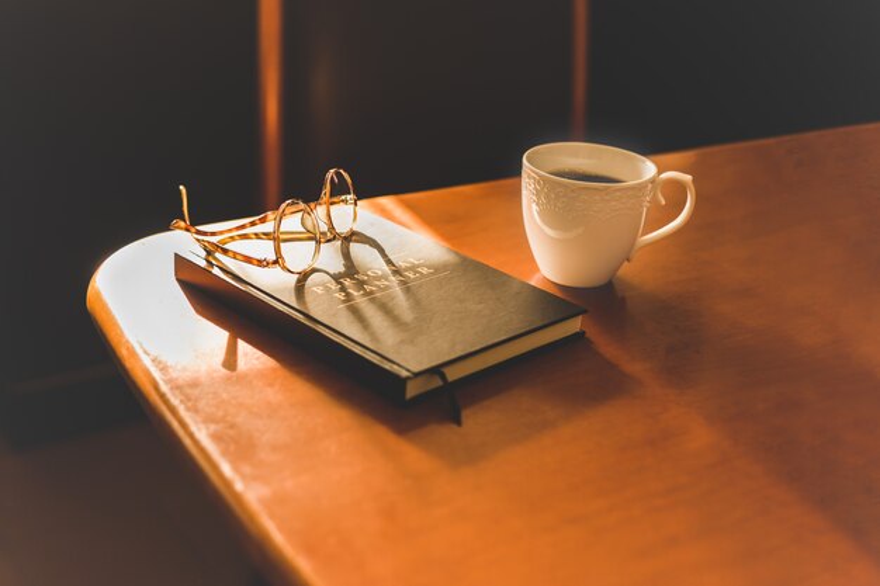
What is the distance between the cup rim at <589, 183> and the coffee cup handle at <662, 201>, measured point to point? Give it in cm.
7.7
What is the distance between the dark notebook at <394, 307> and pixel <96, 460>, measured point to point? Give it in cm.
36.2
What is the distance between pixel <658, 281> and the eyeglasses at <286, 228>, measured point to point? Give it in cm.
23.2
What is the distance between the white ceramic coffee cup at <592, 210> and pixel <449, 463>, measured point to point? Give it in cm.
20.5
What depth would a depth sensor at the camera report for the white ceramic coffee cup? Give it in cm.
76.5
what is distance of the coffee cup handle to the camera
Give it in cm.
81.6
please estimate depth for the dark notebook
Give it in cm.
70.7
